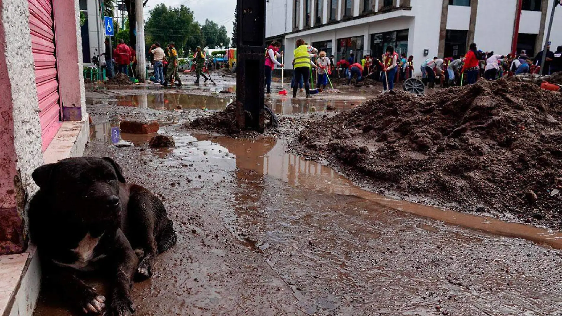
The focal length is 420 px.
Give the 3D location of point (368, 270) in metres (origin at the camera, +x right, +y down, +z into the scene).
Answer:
(0.62, 0.80, 2.94)

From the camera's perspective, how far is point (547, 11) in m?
27.7

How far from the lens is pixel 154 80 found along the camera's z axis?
75.2 ft

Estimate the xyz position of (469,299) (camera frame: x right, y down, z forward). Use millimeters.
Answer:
(1181, 888, 2607)

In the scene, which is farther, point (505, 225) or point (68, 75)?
point (68, 75)

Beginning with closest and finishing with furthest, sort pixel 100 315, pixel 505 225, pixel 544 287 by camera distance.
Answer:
1. pixel 100 315
2. pixel 544 287
3. pixel 505 225

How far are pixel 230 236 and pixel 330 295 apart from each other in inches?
43.3

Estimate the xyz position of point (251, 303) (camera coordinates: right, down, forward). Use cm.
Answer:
(-17, 86, 246)

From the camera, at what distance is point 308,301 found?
2.50 meters

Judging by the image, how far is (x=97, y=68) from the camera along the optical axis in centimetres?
2144

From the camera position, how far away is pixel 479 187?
15.4 ft

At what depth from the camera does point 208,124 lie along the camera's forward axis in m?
8.25

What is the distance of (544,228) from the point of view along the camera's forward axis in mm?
3975

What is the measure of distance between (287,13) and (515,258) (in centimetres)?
4286

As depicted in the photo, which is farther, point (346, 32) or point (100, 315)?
point (346, 32)

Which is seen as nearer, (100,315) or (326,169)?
(100,315)

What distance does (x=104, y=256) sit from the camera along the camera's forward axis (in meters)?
2.58

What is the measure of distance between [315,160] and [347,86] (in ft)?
69.8

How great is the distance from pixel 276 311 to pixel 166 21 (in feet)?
208

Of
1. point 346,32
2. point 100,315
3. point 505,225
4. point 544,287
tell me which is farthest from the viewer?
point 346,32

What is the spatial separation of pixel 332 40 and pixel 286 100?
22.8 meters

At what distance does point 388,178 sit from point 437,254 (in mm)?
2085

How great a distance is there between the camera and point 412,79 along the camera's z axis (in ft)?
46.2
